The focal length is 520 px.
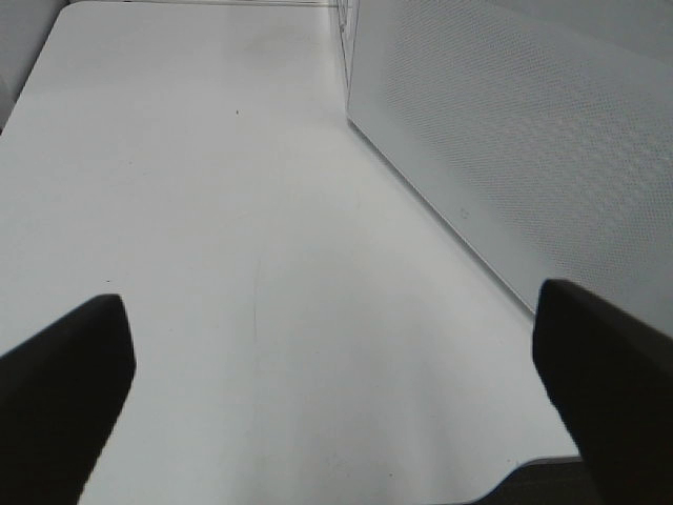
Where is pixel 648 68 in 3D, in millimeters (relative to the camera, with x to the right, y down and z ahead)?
(144, -74, 241)

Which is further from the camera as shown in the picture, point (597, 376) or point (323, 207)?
point (323, 207)

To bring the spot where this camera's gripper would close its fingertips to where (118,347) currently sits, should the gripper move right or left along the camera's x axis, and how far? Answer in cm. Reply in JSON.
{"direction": "left", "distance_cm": 4.8}

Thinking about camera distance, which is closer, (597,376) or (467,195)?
(597,376)

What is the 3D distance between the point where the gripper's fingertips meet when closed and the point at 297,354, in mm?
241

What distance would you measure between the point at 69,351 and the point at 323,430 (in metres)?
0.25

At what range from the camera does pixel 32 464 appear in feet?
0.28

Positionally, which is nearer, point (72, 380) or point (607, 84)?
point (72, 380)

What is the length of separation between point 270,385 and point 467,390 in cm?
12.9

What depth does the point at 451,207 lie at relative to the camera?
0.43 metres

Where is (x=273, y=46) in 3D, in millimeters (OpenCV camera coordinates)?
(-73, -220, 628)

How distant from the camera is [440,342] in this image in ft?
1.20

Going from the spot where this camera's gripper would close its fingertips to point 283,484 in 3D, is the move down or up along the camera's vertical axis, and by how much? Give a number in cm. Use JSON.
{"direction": "down", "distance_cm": 11.3}

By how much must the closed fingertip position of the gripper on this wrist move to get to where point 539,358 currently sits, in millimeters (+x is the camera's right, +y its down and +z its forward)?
(48, -2, 1)

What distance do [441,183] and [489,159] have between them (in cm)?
7.0

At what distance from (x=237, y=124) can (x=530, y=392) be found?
361 millimetres

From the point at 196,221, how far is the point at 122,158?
0.11 meters

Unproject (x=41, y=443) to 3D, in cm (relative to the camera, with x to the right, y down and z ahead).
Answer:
(-4.9, 3.5, 8.7)

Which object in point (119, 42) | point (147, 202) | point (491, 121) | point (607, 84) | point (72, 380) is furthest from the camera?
point (119, 42)

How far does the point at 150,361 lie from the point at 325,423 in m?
0.12

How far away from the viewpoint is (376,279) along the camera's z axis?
1.320 feet

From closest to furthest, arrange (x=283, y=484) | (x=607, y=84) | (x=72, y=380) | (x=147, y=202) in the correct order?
(x=72, y=380) → (x=607, y=84) → (x=283, y=484) → (x=147, y=202)

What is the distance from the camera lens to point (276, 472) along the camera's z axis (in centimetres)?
30.2

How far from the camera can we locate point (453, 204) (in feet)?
1.40

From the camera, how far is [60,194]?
1.468ft

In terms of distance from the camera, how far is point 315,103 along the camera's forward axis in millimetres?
557

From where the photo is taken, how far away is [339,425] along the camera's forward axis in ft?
1.06
